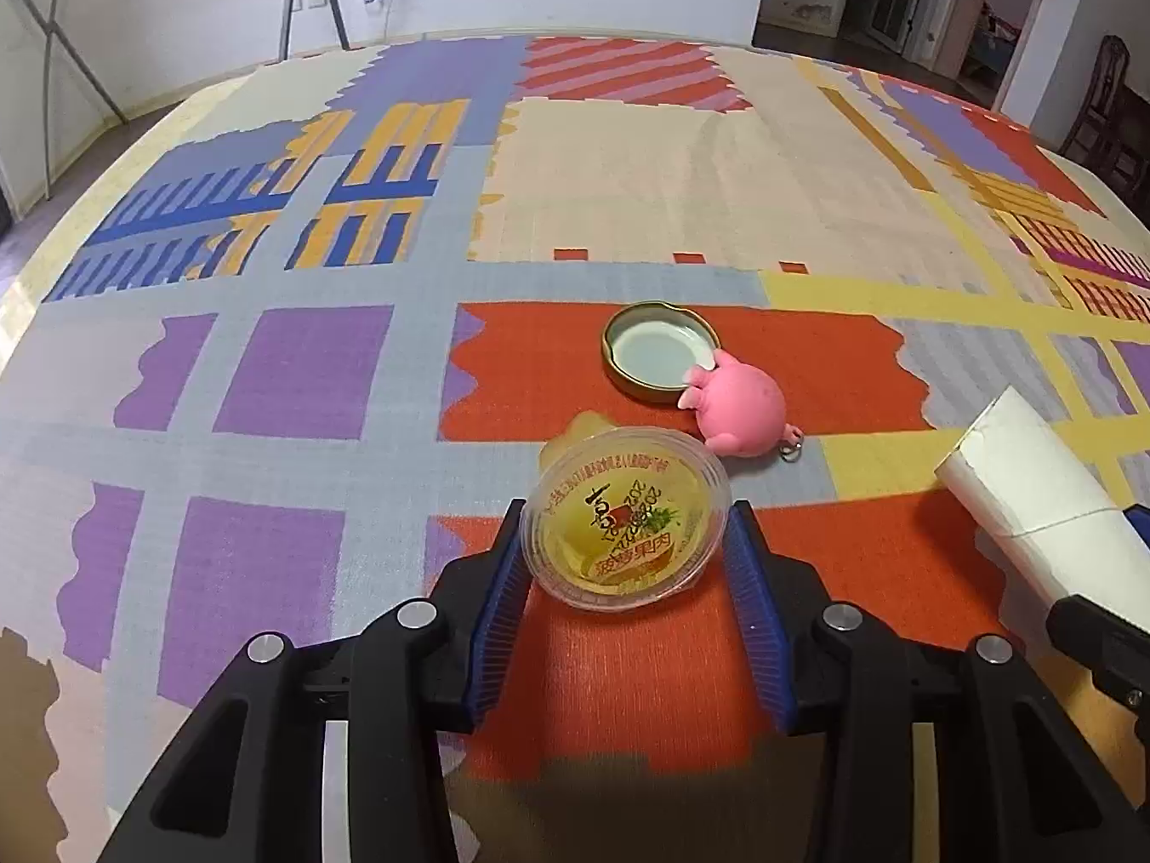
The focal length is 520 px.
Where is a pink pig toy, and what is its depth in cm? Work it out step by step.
Position in the image: (742, 408)
Edge pixels: (701, 363), (772, 454)
Span in pixels = √((772 - 701)² + (454 - 363)²) = 115 px
Physical span ≈ 3.5 cm
Distance from the camera = focal length · physical span / span in pixels = 520 · 3.5 / 115 = 15.8 cm
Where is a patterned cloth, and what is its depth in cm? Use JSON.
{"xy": [295, 366], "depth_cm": 16.3}
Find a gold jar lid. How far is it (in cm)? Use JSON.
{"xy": [661, 362], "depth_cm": 18.0}
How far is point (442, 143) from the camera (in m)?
0.274
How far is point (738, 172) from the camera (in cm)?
28.3
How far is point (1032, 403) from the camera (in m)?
0.195
